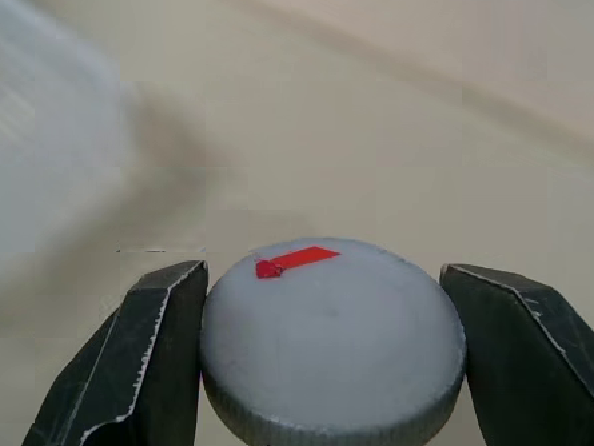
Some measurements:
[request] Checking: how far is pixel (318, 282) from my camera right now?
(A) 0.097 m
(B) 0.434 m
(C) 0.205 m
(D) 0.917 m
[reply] (A)
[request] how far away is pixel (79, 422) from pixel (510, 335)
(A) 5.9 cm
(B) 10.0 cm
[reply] (A)
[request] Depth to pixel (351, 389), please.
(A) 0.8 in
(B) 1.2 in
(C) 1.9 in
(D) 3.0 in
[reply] (D)
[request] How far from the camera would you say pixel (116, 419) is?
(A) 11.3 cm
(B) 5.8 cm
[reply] (B)
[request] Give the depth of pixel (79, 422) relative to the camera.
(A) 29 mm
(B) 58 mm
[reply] (B)
